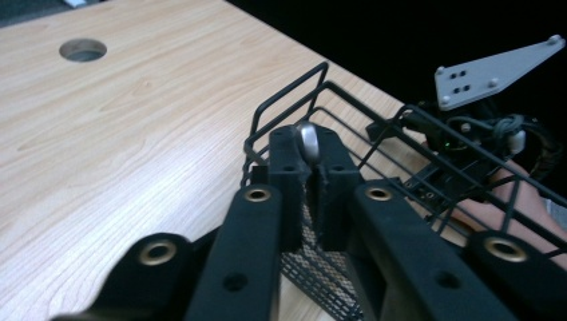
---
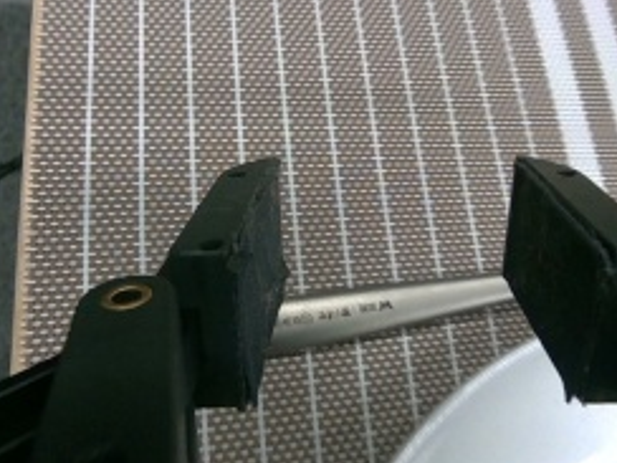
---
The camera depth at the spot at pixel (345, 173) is 160 mm.
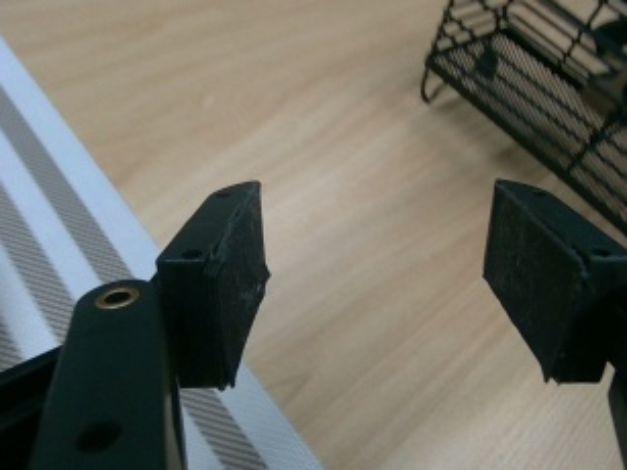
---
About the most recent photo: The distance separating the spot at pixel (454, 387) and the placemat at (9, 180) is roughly 218 mm.
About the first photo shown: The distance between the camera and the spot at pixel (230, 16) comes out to 476 mm.
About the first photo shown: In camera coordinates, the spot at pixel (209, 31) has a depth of 436 mm.
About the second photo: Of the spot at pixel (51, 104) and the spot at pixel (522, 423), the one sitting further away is the spot at pixel (51, 104).
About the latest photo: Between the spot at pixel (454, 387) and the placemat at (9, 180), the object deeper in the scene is the placemat at (9, 180).
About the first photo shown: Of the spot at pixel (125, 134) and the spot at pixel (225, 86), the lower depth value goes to the spot at pixel (125, 134).
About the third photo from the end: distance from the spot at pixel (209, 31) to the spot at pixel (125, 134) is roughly 226 mm
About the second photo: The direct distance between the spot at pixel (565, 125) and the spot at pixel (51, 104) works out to 157 mm.
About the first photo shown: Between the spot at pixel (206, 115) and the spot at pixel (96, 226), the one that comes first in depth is the spot at pixel (96, 226).
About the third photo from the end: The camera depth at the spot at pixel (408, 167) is 360 mm.
